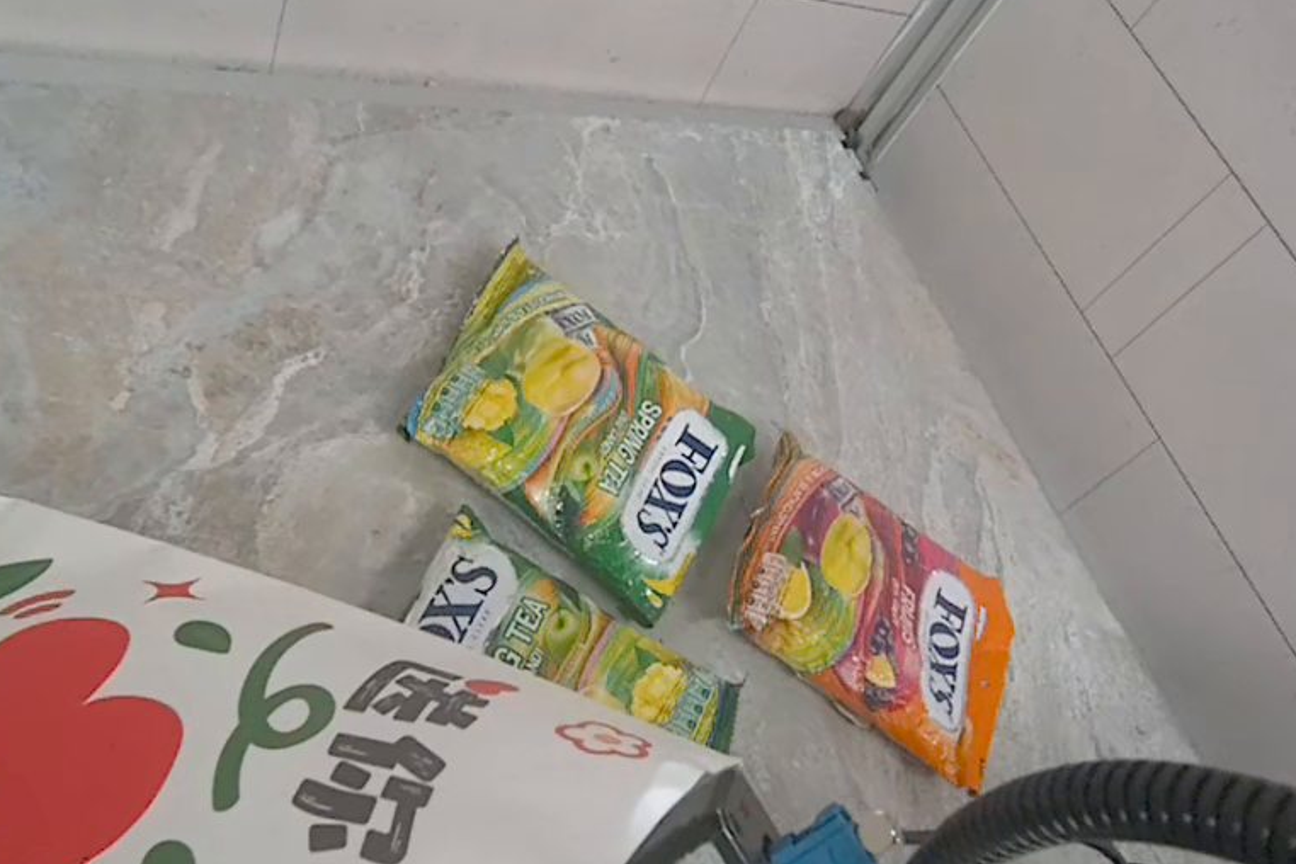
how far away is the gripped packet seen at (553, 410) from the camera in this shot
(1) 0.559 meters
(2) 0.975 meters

1

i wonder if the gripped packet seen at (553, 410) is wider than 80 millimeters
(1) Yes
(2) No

1

